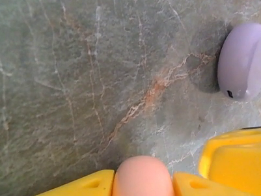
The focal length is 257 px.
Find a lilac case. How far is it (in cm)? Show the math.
Location: (243, 60)
Endpoints: (234, 99), (254, 23)
Apparent size = √((254 - 234)² + (99 - 23)²) = 79 px
Physical size ≈ 4.6 cm
Depth = focal length · physical size / apparent size = 257 · 4.6 / 79 = 15.0 cm
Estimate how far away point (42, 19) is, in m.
0.07
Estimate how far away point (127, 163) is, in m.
0.09
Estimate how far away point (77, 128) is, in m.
0.08
